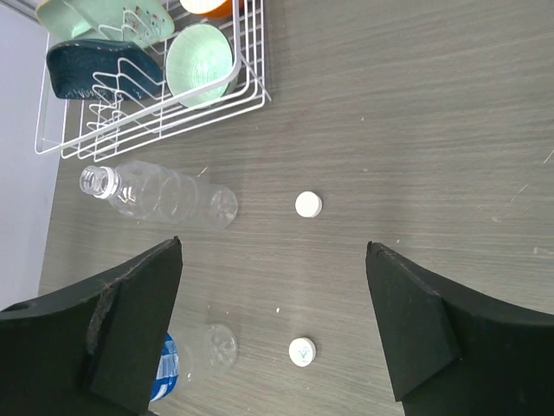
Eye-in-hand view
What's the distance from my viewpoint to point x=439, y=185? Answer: 35.8 cm
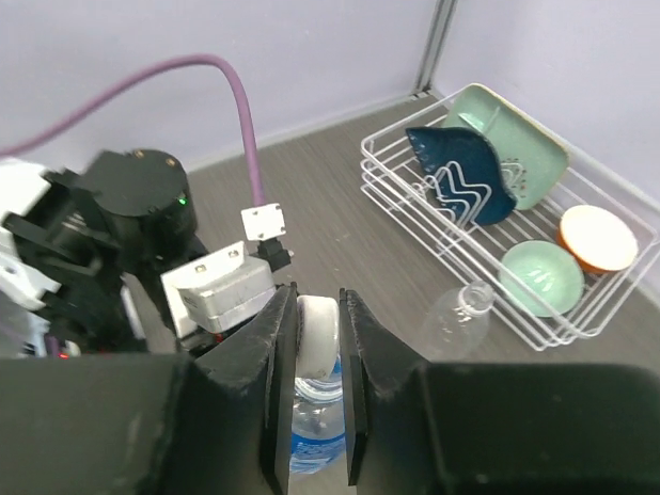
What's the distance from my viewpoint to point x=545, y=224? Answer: 70.8 cm
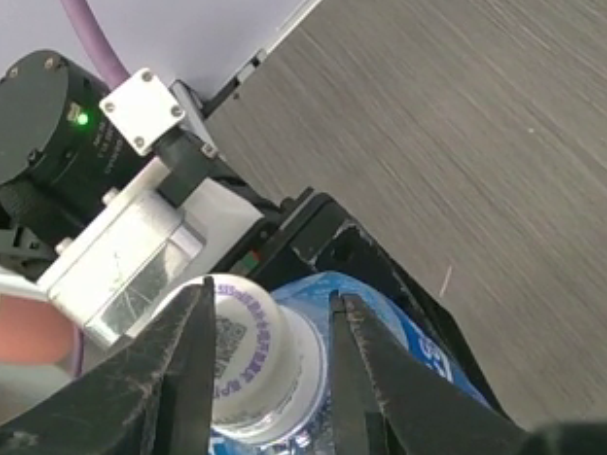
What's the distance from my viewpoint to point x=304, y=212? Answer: 25.2 cm
